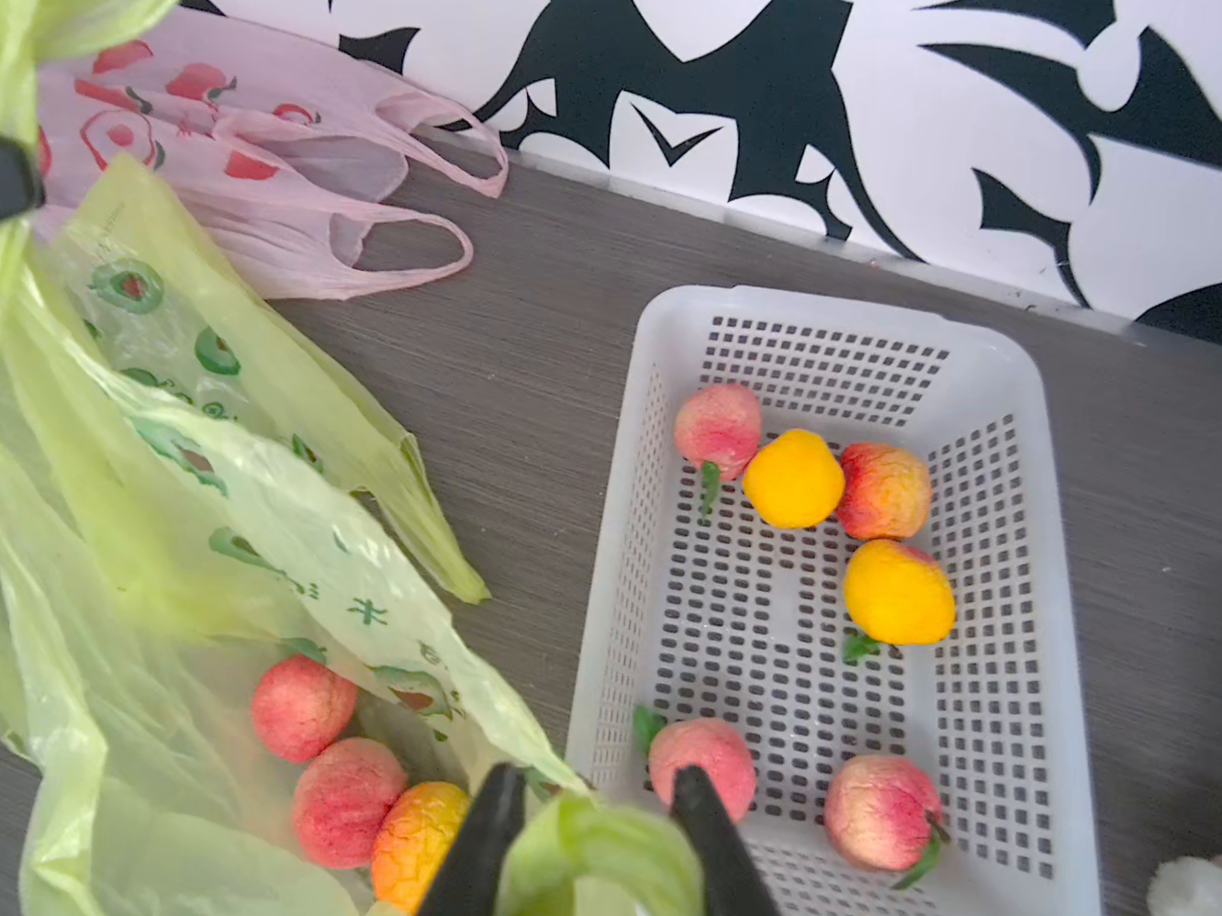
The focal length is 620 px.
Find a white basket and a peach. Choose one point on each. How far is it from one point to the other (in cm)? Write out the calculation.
White basket: at (712, 607), depth ~ 45.1 cm
Peach: at (883, 508), depth ~ 40.9 cm
Offset in the image plane ~ 12.9 cm
Depth offset = 45.1 - 40.9 = 4.2 cm
Total distance = sqrt(offset in the image plane**2 + depth offset**2) = sqrt(12.9**2 + 4.2**2) = 13.6 cm
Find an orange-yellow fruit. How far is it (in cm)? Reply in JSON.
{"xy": [419, 832], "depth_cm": 31.4}
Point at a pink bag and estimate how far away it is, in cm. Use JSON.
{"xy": [272, 125], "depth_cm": 57.4}
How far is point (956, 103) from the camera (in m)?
0.454
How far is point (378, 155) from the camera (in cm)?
58.3
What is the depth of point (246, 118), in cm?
57.3
